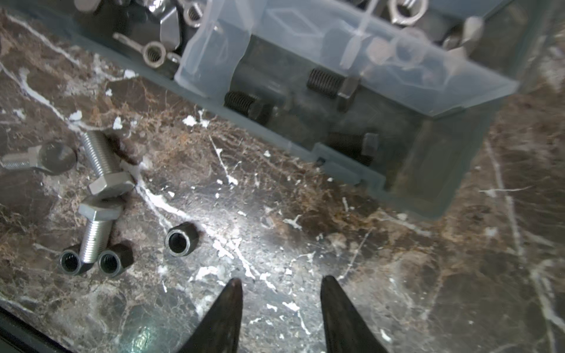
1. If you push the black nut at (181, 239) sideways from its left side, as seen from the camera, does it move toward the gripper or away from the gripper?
toward the gripper
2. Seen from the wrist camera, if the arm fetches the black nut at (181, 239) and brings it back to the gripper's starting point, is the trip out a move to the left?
yes
